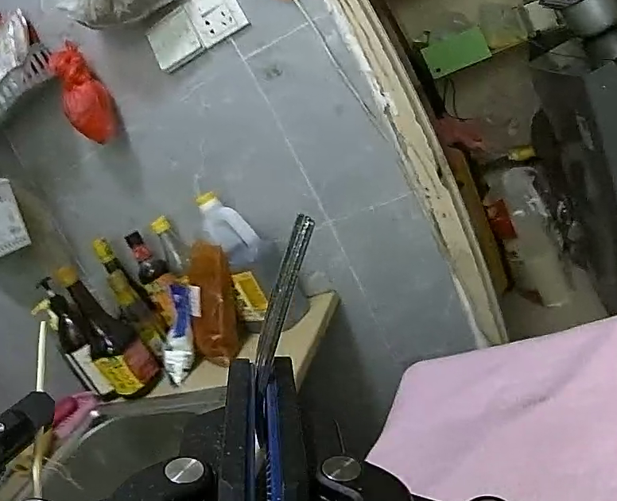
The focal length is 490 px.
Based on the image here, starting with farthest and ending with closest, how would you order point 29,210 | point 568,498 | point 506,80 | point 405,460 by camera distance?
point 506,80 → point 29,210 → point 405,460 → point 568,498

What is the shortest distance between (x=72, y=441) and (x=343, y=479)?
857 millimetres

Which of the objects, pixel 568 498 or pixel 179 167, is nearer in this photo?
pixel 568 498

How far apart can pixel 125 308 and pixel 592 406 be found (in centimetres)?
77.9

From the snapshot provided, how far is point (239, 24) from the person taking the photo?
0.690 meters

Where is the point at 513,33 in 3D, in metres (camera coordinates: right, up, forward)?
(0.813, 0.825, 1.642)

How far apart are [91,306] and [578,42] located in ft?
4.856

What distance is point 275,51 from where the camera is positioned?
704 millimetres

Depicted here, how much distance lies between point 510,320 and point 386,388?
988 millimetres

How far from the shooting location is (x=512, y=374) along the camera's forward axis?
0.463 metres

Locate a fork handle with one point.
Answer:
(286, 284)

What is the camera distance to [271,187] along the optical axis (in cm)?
80.9

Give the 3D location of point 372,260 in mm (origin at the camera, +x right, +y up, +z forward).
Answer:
(108, -17, 817)

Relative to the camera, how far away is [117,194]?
2.950 feet

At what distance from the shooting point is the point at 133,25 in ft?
2.407

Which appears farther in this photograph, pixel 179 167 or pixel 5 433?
pixel 179 167

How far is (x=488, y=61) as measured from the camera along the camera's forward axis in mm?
1759

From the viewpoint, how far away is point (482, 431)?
1.356 feet
